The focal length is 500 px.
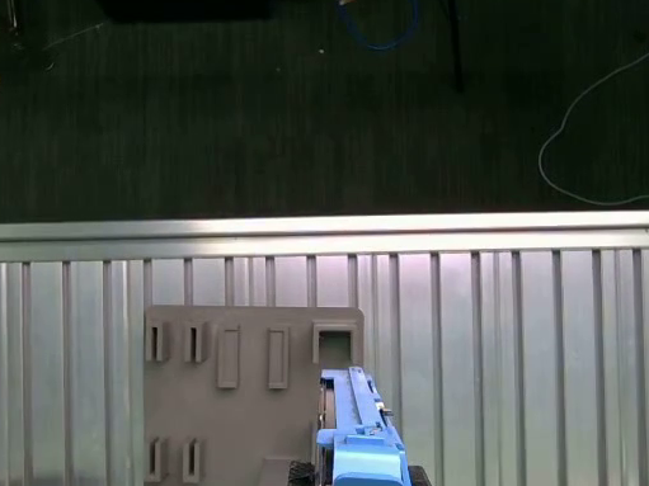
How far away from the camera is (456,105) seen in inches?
52.42

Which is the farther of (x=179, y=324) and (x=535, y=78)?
(x=535, y=78)

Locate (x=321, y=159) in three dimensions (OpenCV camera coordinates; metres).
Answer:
(-0.006, -0.216, 1.320)

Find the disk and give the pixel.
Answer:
(354, 411)

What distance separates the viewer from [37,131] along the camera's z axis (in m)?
1.322

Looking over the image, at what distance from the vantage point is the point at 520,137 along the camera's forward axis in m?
1.327

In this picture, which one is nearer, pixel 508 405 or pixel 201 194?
pixel 508 405

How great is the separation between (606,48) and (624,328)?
1.147m

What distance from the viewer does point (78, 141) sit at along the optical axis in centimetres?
132.2

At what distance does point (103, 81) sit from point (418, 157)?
0.847 m

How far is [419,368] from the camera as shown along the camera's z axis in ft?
1.570

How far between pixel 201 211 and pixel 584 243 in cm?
100.5

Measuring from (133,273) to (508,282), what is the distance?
0.363 metres

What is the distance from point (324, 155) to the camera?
4.334ft

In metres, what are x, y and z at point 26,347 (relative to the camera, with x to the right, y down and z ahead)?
(-0.289, 0.101, 0.478)

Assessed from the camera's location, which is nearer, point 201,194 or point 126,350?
point 126,350

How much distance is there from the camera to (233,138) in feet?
4.345

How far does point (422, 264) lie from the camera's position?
1.594 ft
